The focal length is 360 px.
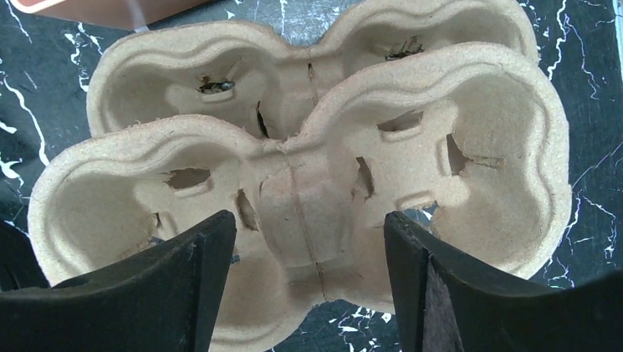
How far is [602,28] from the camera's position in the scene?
9.28 inches

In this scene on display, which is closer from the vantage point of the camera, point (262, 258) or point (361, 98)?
point (361, 98)

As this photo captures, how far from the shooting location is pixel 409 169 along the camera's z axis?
7.04 inches

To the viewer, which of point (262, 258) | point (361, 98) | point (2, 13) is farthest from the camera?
point (2, 13)

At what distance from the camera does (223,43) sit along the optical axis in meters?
0.163

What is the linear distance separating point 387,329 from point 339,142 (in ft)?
0.677

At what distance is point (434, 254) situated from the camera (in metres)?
0.093

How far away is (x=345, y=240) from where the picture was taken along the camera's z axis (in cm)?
14.5

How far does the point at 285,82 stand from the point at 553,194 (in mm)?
125

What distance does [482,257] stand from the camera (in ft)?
0.516

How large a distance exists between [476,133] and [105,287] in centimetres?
15.1

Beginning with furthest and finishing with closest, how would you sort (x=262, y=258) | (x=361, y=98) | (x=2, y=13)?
(x=2, y=13)
(x=262, y=258)
(x=361, y=98)

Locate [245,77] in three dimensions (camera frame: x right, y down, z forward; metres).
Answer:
(-0.037, -0.055, 0.204)

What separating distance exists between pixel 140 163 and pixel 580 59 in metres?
0.282

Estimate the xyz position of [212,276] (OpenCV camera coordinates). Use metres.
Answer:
(-0.034, 0.034, 0.125)

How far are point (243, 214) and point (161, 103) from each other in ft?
0.256

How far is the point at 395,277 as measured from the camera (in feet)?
0.424

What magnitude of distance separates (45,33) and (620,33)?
1.224 feet

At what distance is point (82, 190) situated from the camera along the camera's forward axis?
0.481ft

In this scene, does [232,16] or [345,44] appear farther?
[232,16]

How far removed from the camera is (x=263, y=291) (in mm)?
170

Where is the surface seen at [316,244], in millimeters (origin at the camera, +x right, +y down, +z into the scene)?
(2, 27, 141)

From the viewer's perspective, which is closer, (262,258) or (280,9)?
(262,258)
